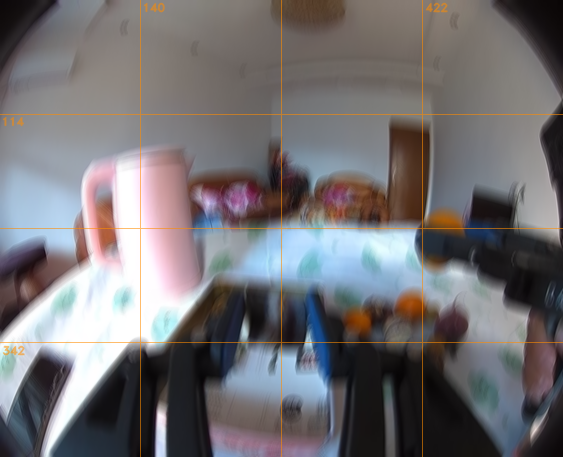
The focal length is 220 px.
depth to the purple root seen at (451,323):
18 cm
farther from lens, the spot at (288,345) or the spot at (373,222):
The spot at (373,222)
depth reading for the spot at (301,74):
304 cm
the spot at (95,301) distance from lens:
26 cm
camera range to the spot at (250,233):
46 cm
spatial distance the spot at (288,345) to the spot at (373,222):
341 cm
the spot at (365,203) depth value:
333 cm
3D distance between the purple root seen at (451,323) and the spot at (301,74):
424 cm
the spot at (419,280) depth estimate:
35 cm
